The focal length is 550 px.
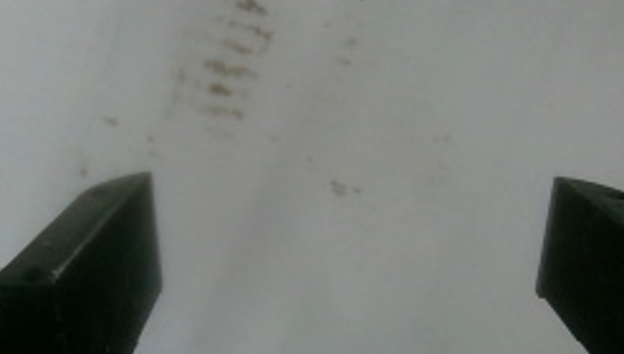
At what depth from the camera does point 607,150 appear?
0.283m

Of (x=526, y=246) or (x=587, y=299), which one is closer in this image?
(x=587, y=299)

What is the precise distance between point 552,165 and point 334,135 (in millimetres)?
112

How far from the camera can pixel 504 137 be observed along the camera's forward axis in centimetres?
28.4

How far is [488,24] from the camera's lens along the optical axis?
279mm

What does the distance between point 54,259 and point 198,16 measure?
23.3 centimetres

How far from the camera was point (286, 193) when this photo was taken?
0.290 meters

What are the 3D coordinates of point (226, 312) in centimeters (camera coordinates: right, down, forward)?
(-4.7, 7.4, 29.6)

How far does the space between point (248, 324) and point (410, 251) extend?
0.096 metres

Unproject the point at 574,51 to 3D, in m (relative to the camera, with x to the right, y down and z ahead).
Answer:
(0.131, -0.063, 0.279)

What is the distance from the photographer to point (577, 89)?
0.922 ft

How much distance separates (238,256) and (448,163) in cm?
12.1

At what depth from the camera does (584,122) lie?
282mm

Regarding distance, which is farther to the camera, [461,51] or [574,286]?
[461,51]

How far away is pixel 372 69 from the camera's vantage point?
0.928 feet

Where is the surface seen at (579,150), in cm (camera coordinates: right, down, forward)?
(13.6, -1.3, 28.4)

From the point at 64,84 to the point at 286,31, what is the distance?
121 millimetres

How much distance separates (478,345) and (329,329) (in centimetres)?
8.0

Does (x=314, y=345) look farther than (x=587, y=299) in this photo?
Yes

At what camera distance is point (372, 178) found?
28.8 centimetres

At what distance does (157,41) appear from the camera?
11.21 inches
